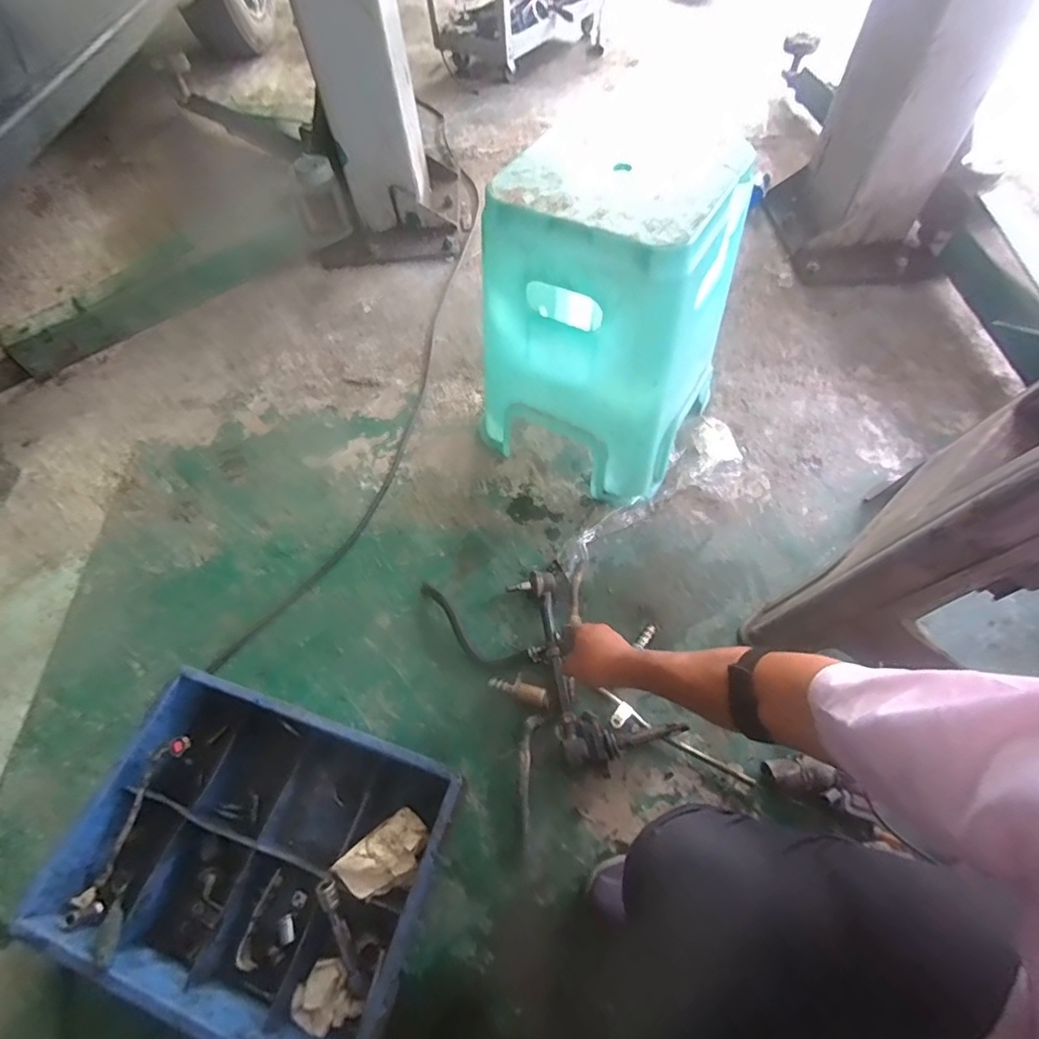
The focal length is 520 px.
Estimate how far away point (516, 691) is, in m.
0.772
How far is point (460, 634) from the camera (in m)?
0.819
